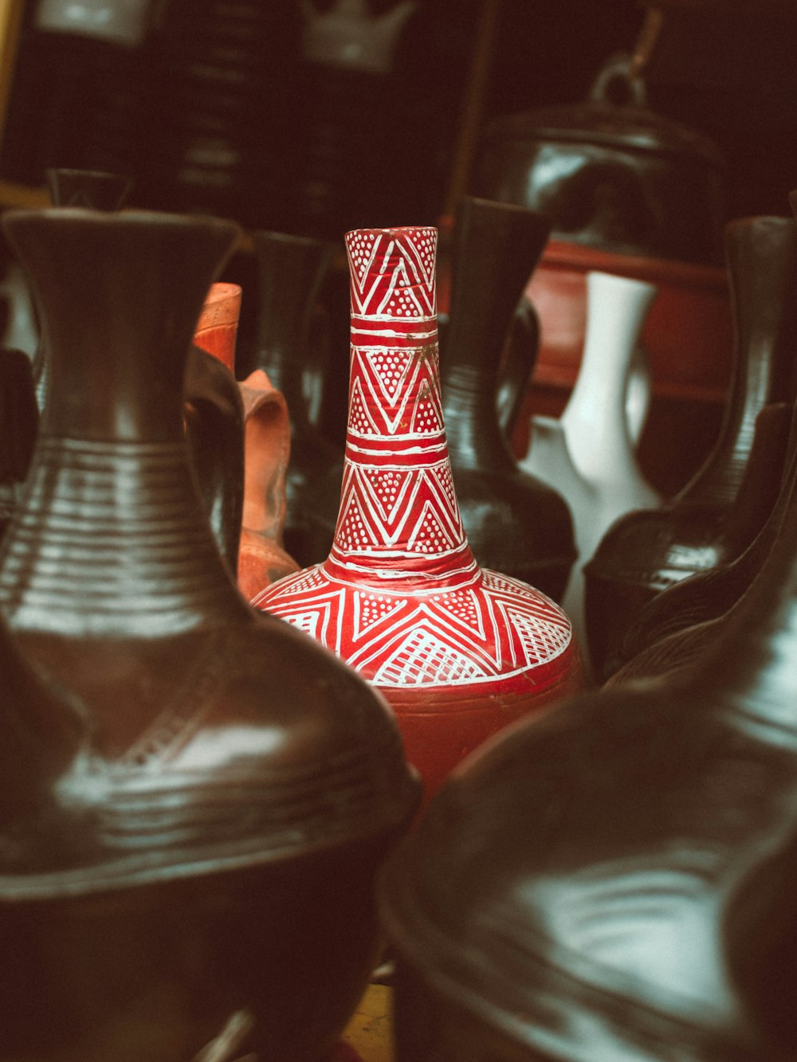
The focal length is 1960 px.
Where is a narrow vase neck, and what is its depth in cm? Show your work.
Position in the image: (395, 425)
Edge pixels: (389, 230), (402, 587)
Span in pixels = √((402 − 389)² + (587 − 230)²) = 357 px
Real span ≈ 15.7 cm
Depth = focal length × real span ÷ span in pixels = 1960 × 15.7 ÷ 357 = 86.2 cm
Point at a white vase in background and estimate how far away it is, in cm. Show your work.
Position in the image: (601, 425)
Edge pixels: (585, 641), (620, 278)
Span in pixels = √((620 − 585)² + (641 − 278)²) = 365 px
Real span ≈ 22.3 cm
Depth = focal length × real span ÷ span in pixels = 1960 × 22.3 ÷ 365 = 119.7 cm
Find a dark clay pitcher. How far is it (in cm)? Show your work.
Position in the image: (472, 392)
Edge pixels: (475, 201), (516, 577)
Span in pixels = √((516 − 475)² + (577 − 201)²) = 378 px
Real span ≈ 19.9 cm
Depth = focal length × real span ÷ span in pixels = 1960 × 19.9 ÷ 378 = 103.2 cm
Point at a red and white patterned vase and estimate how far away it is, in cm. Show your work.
Position in the image: (418, 538)
Edge pixels: (363, 232), (461, 758)
Span in pixels = √((461 − 363)² + (758 − 232)²) = 535 px
Real span ≈ 23.3 cm
Depth = focal length × real span ÷ span in pixels = 1960 × 23.3 ÷ 535 = 85.4 cm
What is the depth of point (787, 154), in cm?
167.9
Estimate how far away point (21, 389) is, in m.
0.807
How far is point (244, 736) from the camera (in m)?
0.668
